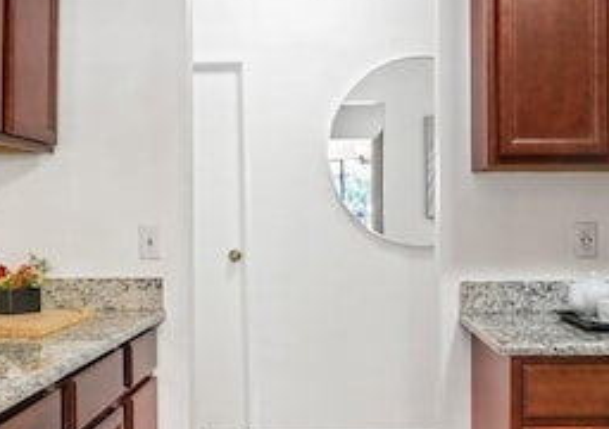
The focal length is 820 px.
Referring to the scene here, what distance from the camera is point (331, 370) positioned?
430 cm

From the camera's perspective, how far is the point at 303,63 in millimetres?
4330

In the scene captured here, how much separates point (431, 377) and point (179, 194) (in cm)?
209

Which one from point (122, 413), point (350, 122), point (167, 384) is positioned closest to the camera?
point (122, 413)

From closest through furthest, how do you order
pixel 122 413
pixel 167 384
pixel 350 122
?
pixel 122 413
pixel 167 384
pixel 350 122

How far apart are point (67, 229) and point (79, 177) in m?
0.18

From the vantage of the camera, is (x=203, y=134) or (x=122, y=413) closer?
(x=122, y=413)

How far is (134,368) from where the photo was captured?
2.44 metres

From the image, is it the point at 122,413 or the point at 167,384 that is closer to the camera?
the point at 122,413

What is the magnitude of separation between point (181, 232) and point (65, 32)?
30.6 inches

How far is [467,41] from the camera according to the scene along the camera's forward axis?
2726 millimetres

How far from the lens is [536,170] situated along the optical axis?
2.51 meters

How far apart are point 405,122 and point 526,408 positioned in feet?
7.97

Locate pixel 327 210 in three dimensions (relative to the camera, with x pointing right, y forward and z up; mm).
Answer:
(124, 4321, 15)

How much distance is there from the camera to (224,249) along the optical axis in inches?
175

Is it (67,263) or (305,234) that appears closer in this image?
(67,263)

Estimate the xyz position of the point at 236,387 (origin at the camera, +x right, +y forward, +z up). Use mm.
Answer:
(-363, 4422, -937)

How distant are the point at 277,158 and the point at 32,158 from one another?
5.60ft

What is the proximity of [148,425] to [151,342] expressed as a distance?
0.87 feet

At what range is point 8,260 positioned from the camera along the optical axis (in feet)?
9.29

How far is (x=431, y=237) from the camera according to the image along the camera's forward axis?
426 cm

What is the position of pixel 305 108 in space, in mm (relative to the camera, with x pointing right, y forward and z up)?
(12, 4339, 552)

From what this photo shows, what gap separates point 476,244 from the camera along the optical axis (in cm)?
273
